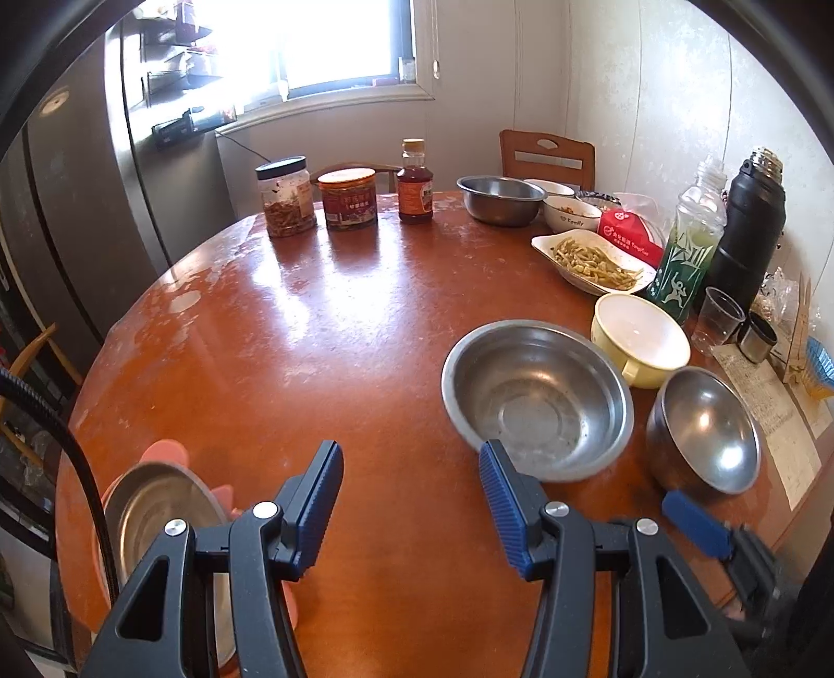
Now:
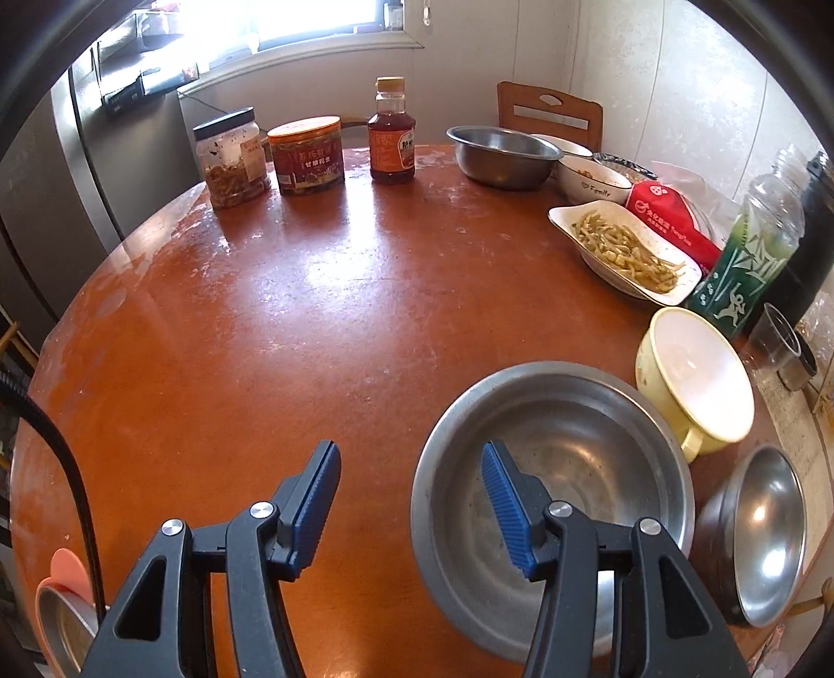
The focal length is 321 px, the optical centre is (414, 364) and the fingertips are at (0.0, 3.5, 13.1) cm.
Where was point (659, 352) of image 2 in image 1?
[604, 323]
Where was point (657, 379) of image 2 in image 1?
[602, 336]
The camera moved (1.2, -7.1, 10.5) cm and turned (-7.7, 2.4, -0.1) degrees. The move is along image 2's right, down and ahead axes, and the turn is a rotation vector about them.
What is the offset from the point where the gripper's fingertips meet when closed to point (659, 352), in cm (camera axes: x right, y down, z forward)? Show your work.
Same point in image 1: (604, 323)
Lens distortion: too large to triangulate
Depth by eye ≈ 17.3 cm
Right of the camera ≈ 16.9 cm
Down from the camera ≈ -0.8 cm
From the fingertips = (right, down, depth) - fingertips = (16.9, -0.8, 17.3) - (0.0, 3.5, 13.1) = (16.9, -4.3, 4.2) cm
Between the fingers? no
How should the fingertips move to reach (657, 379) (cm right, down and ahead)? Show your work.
Same point in image 1: (602, 336)
Lens distortion: too large to triangulate
Depth by eye ≈ 15.5 cm
Right of the camera ≈ 14.9 cm
Down from the camera ≈ 0.9 cm
From the fingertips = (right, down, depth) - fingertips = (14.9, 0.9, 15.5) - (0.0, 3.5, 13.1) = (14.9, -2.6, 2.4) cm
Between the fingers? no
